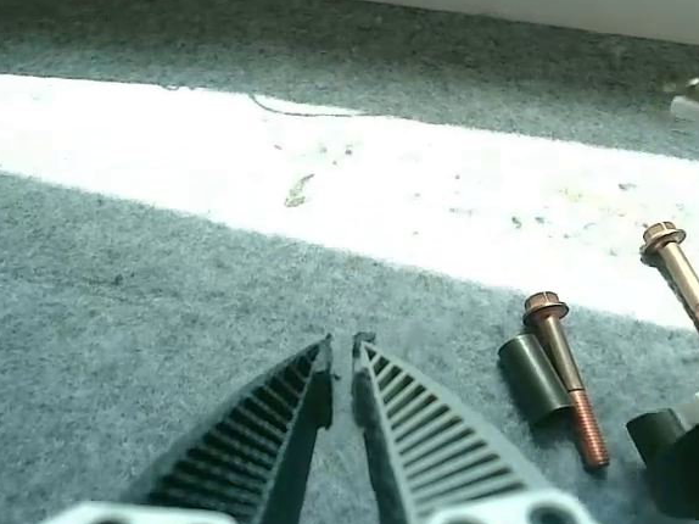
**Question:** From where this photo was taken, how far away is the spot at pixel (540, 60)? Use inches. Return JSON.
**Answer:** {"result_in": 15.2}

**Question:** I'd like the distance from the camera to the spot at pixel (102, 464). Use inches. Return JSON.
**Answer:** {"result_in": 8.1}

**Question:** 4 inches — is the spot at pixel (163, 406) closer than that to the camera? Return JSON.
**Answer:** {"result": false}

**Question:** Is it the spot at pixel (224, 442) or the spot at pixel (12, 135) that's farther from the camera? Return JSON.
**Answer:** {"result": "spot at pixel (12, 135)"}

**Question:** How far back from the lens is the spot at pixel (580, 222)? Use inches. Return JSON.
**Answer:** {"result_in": 11.5}

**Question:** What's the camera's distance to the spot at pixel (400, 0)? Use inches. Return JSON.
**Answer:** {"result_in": 16.7}

